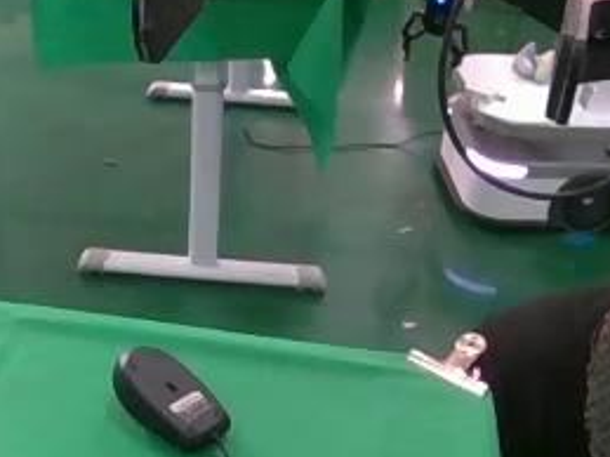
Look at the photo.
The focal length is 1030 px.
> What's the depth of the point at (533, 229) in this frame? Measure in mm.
2746
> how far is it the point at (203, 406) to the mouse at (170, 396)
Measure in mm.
28
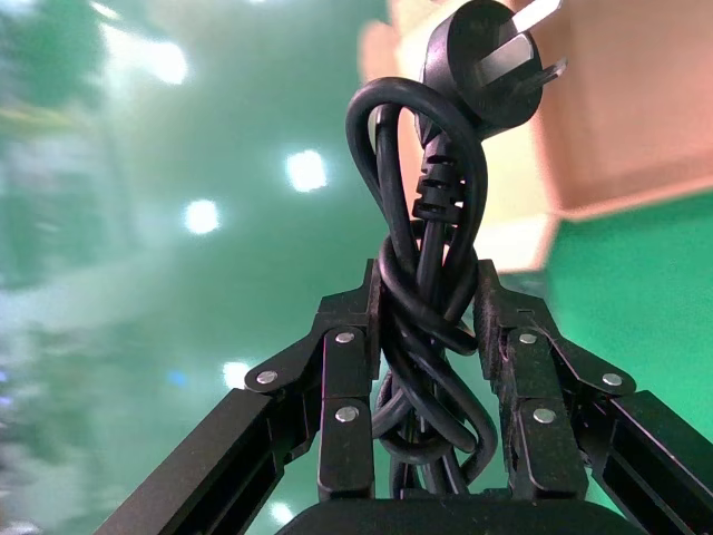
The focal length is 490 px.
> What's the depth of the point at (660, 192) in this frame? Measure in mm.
394
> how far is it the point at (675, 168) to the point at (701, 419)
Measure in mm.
226
